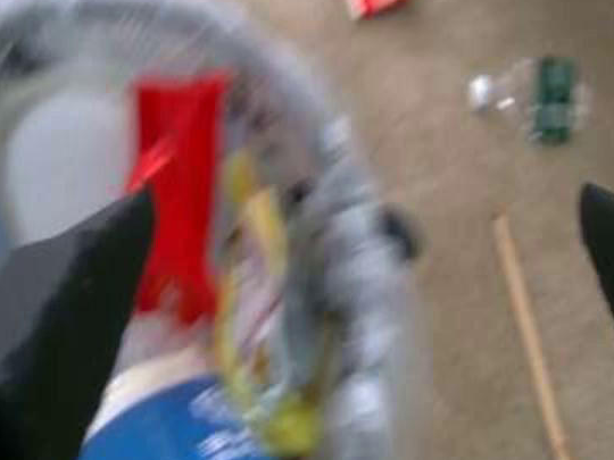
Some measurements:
The real-world distance between the point at (156,94) and the point at (406,115) is approximately 54.0 centimeters.
From where the picture was taken, the point at (483,158) is about 70.8 centimeters away.
Seen from the camera, of the point at (471,225) and the point at (129,84) the further one is the point at (471,225).
As the crow flies, the point at (437,94) to the point at (471,225) is 18.6 centimeters.
